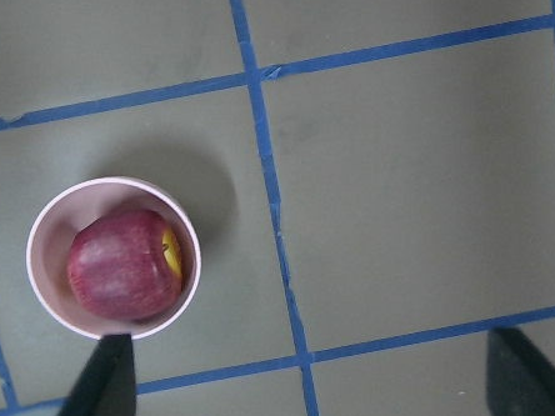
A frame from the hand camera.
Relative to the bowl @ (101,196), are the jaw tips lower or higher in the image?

lower

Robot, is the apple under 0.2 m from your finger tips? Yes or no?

no

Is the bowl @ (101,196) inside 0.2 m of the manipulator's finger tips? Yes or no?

no

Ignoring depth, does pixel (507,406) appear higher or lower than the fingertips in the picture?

lower

